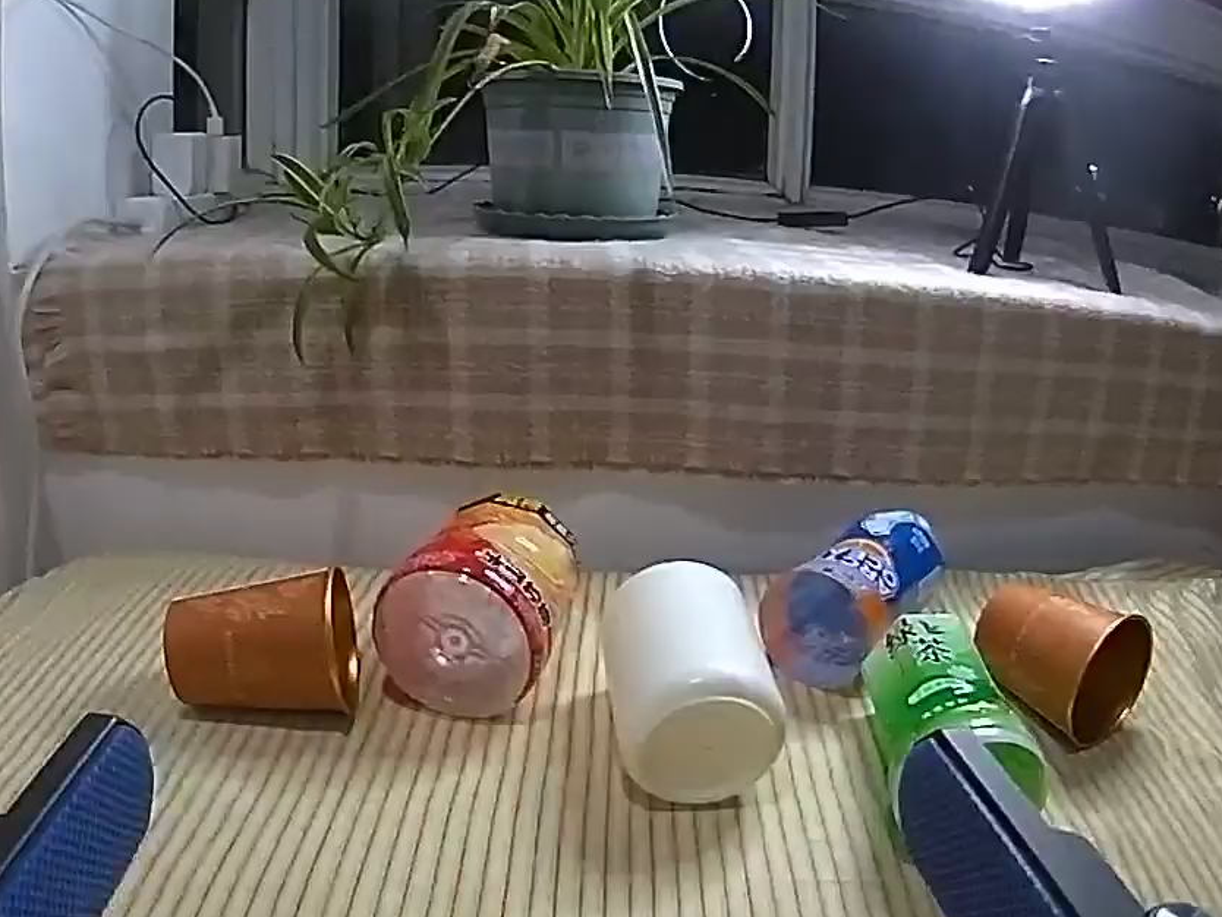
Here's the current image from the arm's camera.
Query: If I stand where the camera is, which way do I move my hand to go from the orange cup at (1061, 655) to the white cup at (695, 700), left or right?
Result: left
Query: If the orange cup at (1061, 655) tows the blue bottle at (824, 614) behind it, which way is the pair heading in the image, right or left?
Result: right
